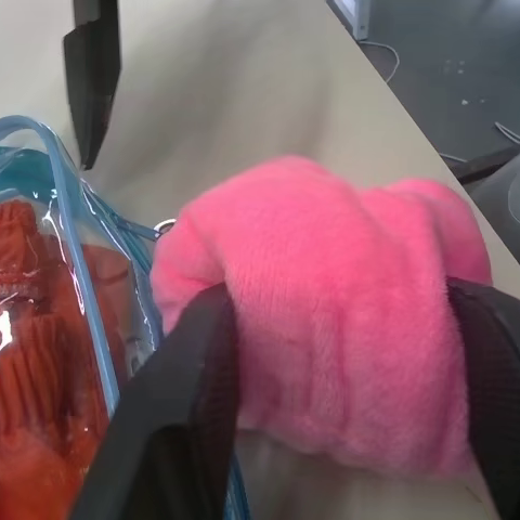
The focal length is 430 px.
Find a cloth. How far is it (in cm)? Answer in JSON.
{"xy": [333, 270], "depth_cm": 8.3}
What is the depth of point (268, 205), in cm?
9.2
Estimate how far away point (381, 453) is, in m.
0.086
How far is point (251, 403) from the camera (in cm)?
9.2
